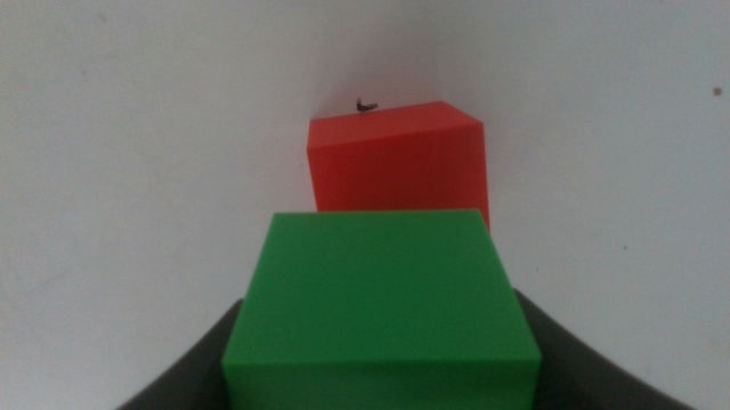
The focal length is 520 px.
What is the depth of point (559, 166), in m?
0.19
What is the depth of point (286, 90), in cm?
17.5
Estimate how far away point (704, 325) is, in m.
0.22
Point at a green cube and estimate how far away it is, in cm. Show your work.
Position in the image: (381, 325)
Edge pixels: (240, 313), (519, 308)
Span in pixels = sqrt((519 - 240)^2 + (313 - 308)^2) = 279 px
Physical span ≈ 5.3 cm
Distance = focal length * physical span / span in pixels = 520 * 5.3 / 279 = 9.9 cm
